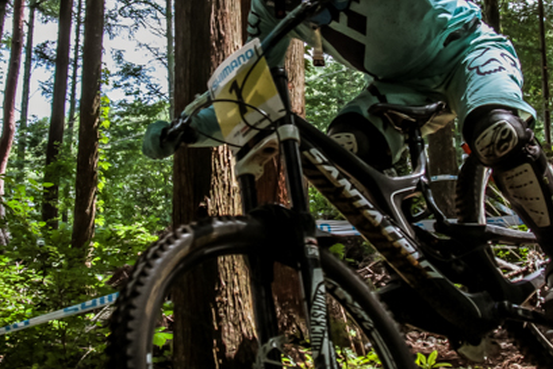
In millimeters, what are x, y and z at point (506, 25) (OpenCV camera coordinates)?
(7821, -5444, 20890)

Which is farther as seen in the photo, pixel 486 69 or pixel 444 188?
pixel 444 188

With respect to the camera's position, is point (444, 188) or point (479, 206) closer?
point (479, 206)

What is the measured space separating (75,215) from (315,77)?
13.9 metres

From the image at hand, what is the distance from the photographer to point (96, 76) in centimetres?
1006

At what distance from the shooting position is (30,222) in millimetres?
4821

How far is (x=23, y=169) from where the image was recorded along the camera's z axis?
71.2 ft

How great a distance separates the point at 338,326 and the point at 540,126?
33332mm

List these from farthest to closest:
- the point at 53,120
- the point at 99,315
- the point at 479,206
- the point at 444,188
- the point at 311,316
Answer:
the point at 53,120, the point at 444,188, the point at 99,315, the point at 479,206, the point at 311,316

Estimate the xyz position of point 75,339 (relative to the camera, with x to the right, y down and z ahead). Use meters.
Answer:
(-1.19, 0.91, 3.70)

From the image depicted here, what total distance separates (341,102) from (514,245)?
21.2 metres

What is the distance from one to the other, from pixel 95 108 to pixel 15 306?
231 inches

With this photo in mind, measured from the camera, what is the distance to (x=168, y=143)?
86.0 inches

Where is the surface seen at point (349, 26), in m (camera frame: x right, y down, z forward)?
(0.30, -0.66, 2.55)

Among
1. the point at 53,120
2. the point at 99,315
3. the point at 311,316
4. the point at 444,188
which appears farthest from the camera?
the point at 53,120

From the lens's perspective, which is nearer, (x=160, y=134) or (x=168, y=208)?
(x=160, y=134)

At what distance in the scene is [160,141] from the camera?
218cm

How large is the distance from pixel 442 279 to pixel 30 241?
3276mm

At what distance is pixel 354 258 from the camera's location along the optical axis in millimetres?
6594

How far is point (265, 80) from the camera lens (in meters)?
1.92

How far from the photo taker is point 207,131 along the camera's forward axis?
7.25 ft

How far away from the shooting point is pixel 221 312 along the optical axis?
2.67 meters

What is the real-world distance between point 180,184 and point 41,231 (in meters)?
2.21
